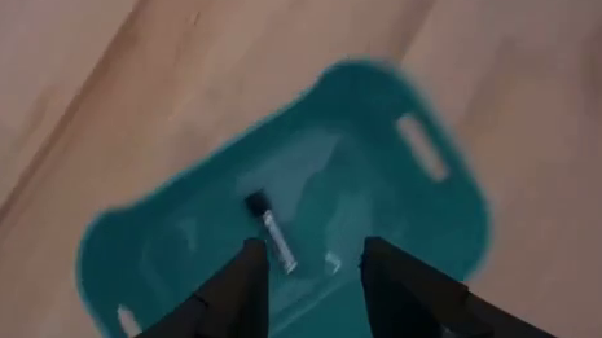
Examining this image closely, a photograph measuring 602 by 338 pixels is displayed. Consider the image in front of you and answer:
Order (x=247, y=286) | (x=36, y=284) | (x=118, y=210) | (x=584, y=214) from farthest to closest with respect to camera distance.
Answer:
(x=584, y=214), (x=36, y=284), (x=118, y=210), (x=247, y=286)

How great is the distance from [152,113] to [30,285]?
0.345 feet

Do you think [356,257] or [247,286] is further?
[356,257]

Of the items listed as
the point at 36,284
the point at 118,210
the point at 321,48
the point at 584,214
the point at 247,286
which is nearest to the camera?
the point at 247,286

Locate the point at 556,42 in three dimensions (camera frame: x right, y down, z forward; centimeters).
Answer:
(15.1, -7.5, 26.3)

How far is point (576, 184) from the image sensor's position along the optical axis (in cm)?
25.6

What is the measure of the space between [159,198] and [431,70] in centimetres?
16.6

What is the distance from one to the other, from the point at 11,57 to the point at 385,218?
0.690ft

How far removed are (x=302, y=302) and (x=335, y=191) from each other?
6.0cm

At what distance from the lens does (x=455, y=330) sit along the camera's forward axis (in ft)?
0.203

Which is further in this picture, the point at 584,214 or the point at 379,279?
the point at 584,214

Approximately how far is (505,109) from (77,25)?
241 mm

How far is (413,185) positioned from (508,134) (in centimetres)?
8.1

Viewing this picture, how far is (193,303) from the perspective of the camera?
0.226ft

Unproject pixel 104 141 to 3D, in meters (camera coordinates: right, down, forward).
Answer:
(-0.101, -0.014, 0.208)

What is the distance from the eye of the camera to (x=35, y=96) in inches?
8.03

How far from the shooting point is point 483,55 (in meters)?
0.253

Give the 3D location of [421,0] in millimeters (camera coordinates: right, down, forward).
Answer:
(68, -96, 249)

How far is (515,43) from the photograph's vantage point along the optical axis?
0.258 metres

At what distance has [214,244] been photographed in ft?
0.688

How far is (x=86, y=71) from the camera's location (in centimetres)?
21.0

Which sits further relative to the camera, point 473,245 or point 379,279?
point 473,245

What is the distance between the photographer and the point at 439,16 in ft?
0.821
